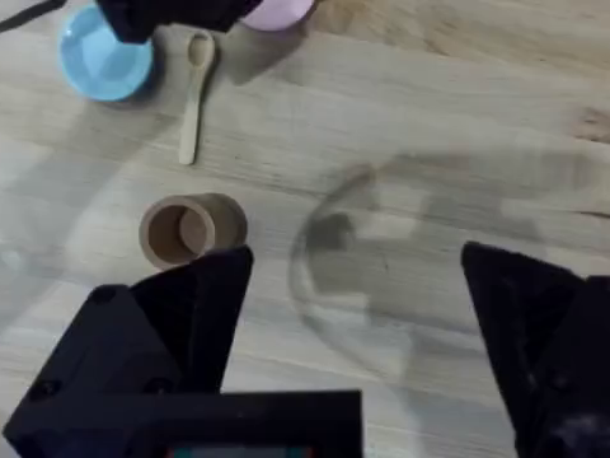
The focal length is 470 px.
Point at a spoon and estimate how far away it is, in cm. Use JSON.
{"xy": [201, 42], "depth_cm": 38.5}
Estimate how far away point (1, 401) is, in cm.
42.0
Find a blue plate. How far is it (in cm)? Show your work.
Position in the image: (106, 64)
Edges: (62, 33), (142, 84)
Size in the image = √((142 − 62)² + (84 − 33)²) = 95 px
Real size ≈ 7.9 cm
Depth = focal length × real size / size in the image = 470 × 7.9 / 95 = 39.1 cm
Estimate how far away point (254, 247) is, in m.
0.40
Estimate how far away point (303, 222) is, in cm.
39.5
